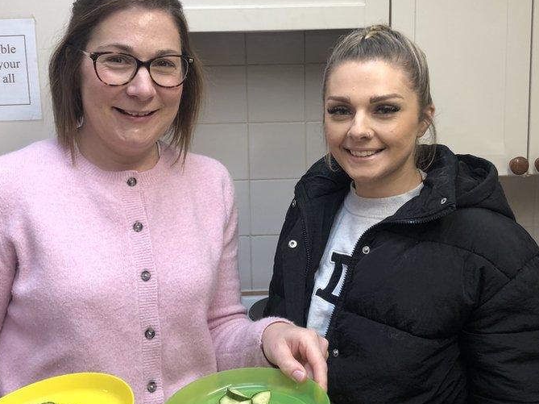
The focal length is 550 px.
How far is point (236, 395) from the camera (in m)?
0.775
